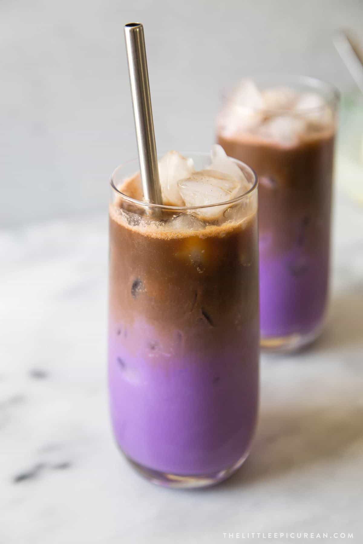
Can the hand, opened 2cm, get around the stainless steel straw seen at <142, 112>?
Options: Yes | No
Yes
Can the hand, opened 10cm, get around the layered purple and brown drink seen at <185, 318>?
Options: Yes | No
Yes
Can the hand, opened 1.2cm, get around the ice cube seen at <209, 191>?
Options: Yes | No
No
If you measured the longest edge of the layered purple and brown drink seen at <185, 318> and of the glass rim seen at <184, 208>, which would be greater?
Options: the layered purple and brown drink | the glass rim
the layered purple and brown drink
